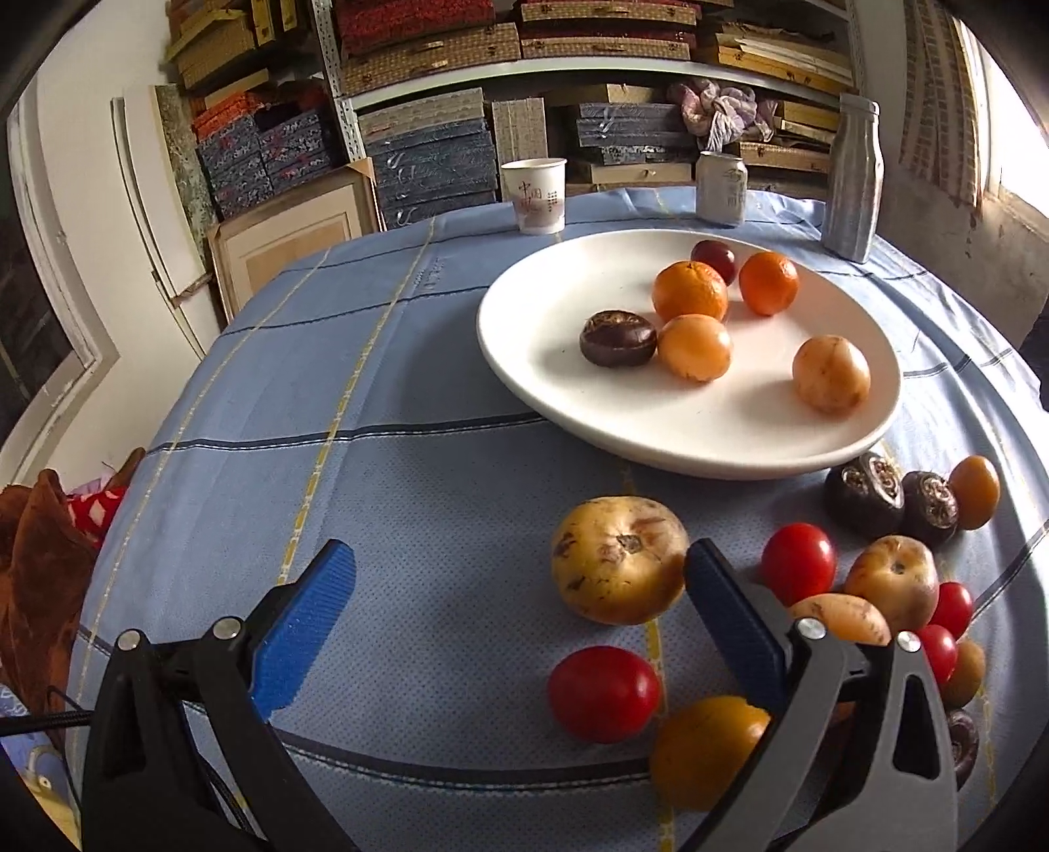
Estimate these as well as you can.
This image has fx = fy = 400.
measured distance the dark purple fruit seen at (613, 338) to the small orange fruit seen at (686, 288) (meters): 0.06
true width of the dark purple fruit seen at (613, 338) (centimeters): 4
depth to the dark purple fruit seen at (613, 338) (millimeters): 200
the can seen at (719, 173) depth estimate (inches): 14
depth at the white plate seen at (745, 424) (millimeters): 171
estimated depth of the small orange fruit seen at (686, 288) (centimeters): 20
